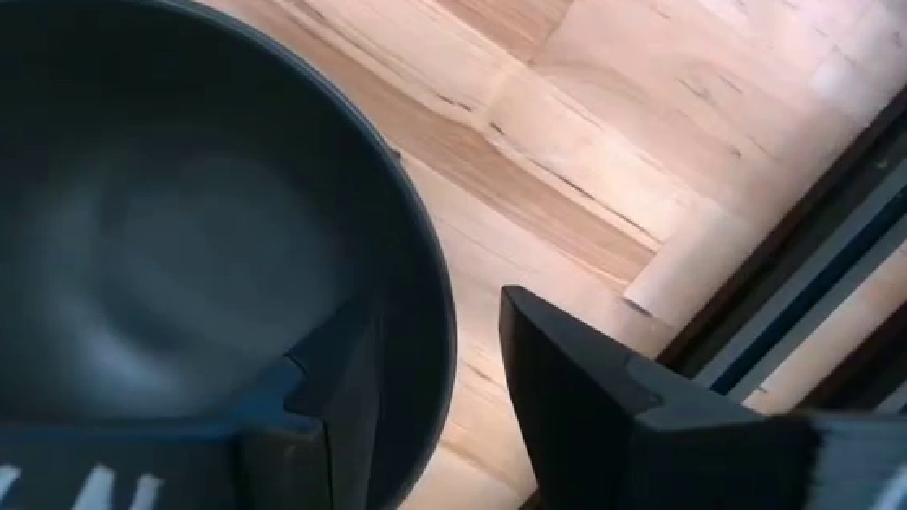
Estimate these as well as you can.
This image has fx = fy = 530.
1. What lateral offset do the fingertips have to make up to be aligned with the black bowl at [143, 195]? Use metres. Reply in plain English.
Should be 0.094 metres left.
2. Looking down the gripper's axis, how far ahead of the tips is the black bowl? Use metres. Reply in plain English.
Close to 0.069 metres.
